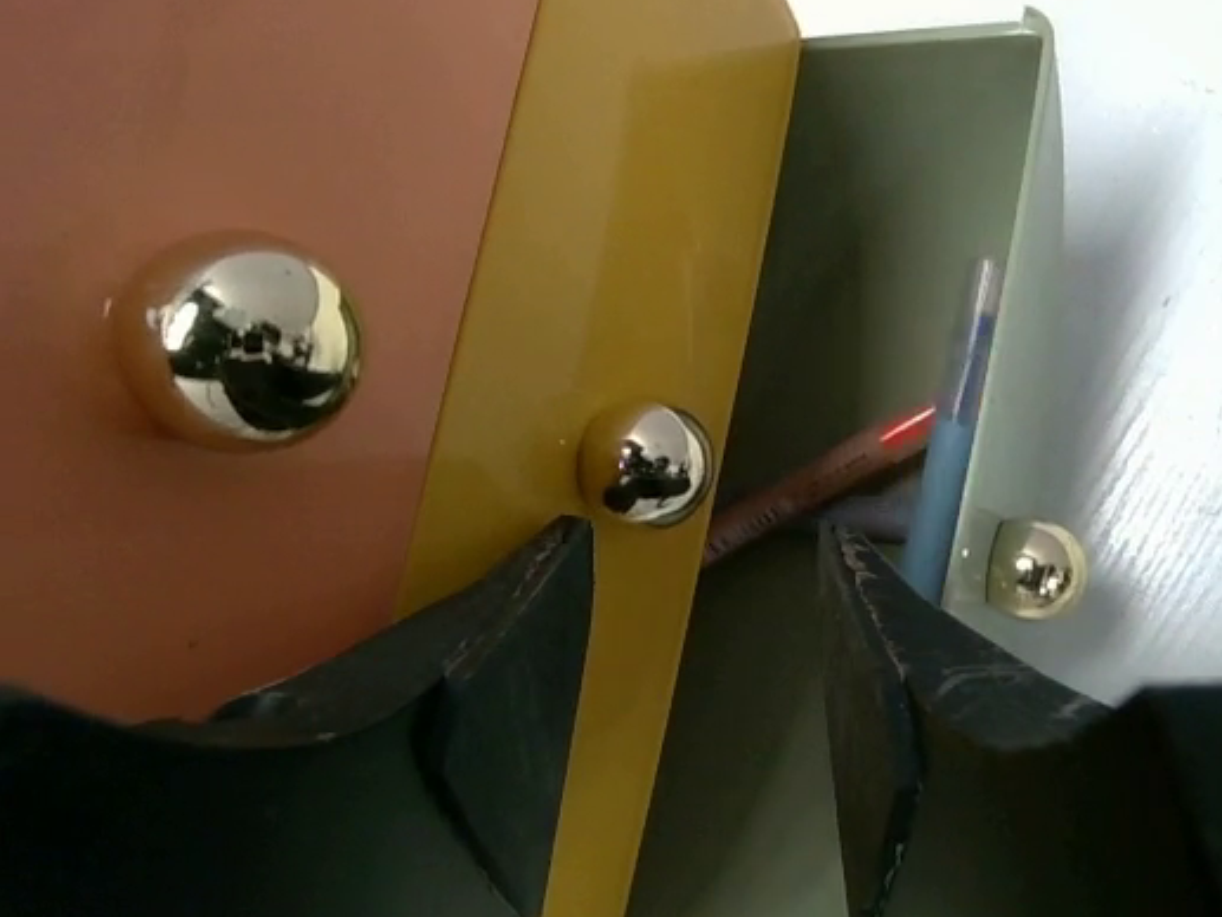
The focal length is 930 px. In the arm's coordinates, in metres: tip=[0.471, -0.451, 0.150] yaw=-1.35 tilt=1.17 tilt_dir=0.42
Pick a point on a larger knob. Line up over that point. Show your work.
Larger knob: at (239, 339)
Spot straight below the gripper: (915, 600)
Offset right in the picture ≈ -0.010 m
Offset up in the picture ≈ 0.010 m
Picture right, in the arm's axes = (cos(yaw), sin(yaw)) = (cos(-1.35), sin(-1.35)) = (0.219, -0.976)
Picture up, in the arm's axes = (-sin(yaw), cos(yaw)) = (0.976, 0.219)
Move = offset right × picture right + offset up × picture up = -0.010 × (0.219, -0.976) + 0.010 × (0.976, 0.219) = (0.008, 0.012) m
Goal = tip + move = (0.471, -0.451) + (0.008, 0.012) = (0.479, -0.439) m
Distance to move = √(0.008² + 0.012²) = 0.014 m
Lined up already (within 0.02 m)? 0.014 < 0.02, so yes
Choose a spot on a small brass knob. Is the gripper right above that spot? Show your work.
Small brass knob: at (646, 462)
Spot straight below the gripper: (915, 600)
Offset right in the picture ≈ -0.006 m
Offset up in the picture ≈ 0.013 m
Picture right, in the arm's axes = (cos(yaw), sin(yaw)) = (cos(-1.35), sin(-1.35)) = (0.219, -0.976)
Picture up, in the arm's axes = (-sin(yaw), cos(yaw)) = (0.976, 0.219)
Move = offset right × picture right + offset up × picture up = -0.006 × (0.219, -0.976) + 0.013 × (0.976, 0.219) = (0.011, 0.009) m
Goal = tip + move = (0.471, -0.451) + (0.011, 0.009) = (0.482, -0.442) m
Distance to move = √(0.011² + 0.009²) = 0.014 m
Lined up (within 0.02 m)? 0.014 < 0.02, so yes
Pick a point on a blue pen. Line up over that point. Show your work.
Blue pen: at (953, 431)
Spot straight below the gripper: (915, 600)
Offset right in the picture ≈ 0.033 m
Offset up in the picture ≈ 0.024 m
Picture right, in the arm's axes = (cos(yaw), sin(yaw)) = (cos(-1.35), sin(-1.35)) = (0.219, -0.976)
Picture up, in the arm's axes = (-sin(yaw), cos(yaw)) = (0.976, 0.219)
Move = offset right × picture right + offset up × picture up = 0.033 × (0.219, -0.976) + 0.024 × (0.976, 0.219) = (0.031, -0.027) m
Goal = tip + move = (0.471, -0.451) + (0.031, -0.027) = (0.502, -0.478) m
Distance to move = √(0.031² + (-0.027)²) = 0.041 m
Lined up already (within 0.02 m)? 0.041 ≥ 0.02, so no
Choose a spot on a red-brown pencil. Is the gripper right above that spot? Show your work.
Red-brown pencil: at (823, 483)
Spot straight below the gripper: (915, 600)
Offset right in the picture ≈ -0.011 m
Offset up in the picture ≈ 0.026 m
Picture right, in the arm's axes = (cos(yaw), sin(yaw)) = (cos(-1.35), sin(-1.35)) = (0.219, -0.976)
Picture up, in the arm's axes = (-sin(yaw), cos(yaw)) = (0.976, 0.219)
Move = offset right × picture right + offset up × picture up = -0.011 × (0.219, -0.976) + 0.026 × (0.976, 0.219) = (0.023, 0.016) m
Goal = tip + move = (0.471, -0.451) + (0.023, 0.016) = (0.494, -0.435) m
Distance to move = √(0.023² + 0.016²) = 0.028 m
Lined up (within 0.02 m)? 0.028 ≥ 0.02, so no
